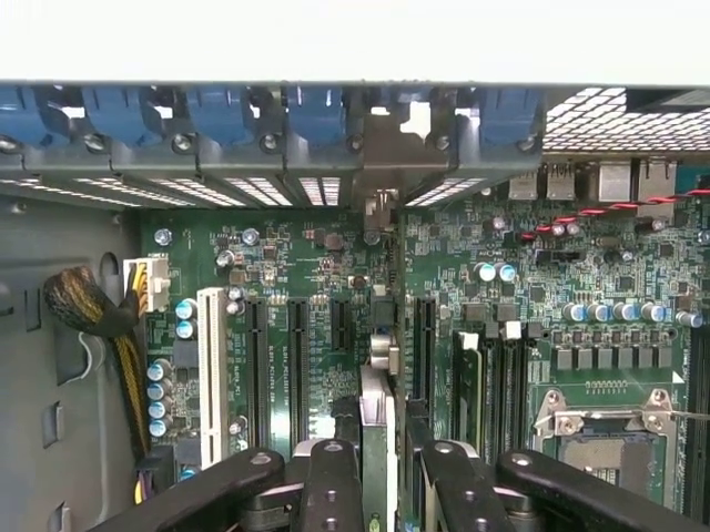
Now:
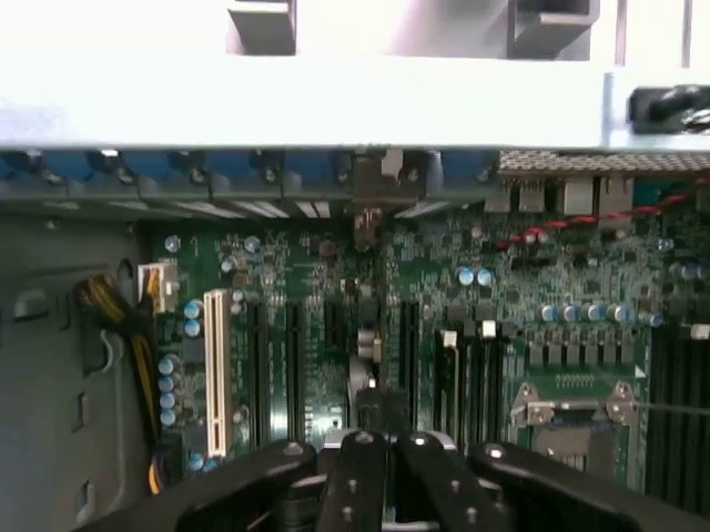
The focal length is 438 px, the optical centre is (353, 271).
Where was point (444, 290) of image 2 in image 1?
[462, 288]
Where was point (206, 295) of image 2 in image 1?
[200, 293]
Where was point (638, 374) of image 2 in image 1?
[676, 379]
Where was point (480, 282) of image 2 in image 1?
[503, 278]
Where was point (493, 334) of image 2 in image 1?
[518, 335]
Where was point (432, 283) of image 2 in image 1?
[449, 279]
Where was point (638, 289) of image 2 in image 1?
[676, 287]
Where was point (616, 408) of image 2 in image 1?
[652, 417]
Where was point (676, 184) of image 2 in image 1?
out of view
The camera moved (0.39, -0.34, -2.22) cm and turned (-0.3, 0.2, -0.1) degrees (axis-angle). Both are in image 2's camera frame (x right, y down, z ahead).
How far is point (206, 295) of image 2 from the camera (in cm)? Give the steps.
In image 1: (200, 293)
Lens distortion: small
With the camera's turn undone = (200, 293) rotated by (0.3, -0.2, 0.1) degrees = (198, 290)
Parallax in x = 198 − 206 = -8 px, too small to triangulate
Depth by eye ≈ 22.3 cm
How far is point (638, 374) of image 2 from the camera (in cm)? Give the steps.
In image 1: (676, 379)
Lens distortion: small
With the camera's turn undone = (676, 379) rotated by (0.3, -0.2, 0.1) degrees = (673, 377)
Parallax in x = 673 − 638 = 35 px
Pixels from centre = 673 − 353 = 320 px
Depth = (focal length × move right − pixels from centre × move ahead) / parallax = (438 × 0.39 − 320 × (-2.22)) / 35 = (170.82 − (-710.4)) / 35 = 881.22 / 35 = 25.2 cm
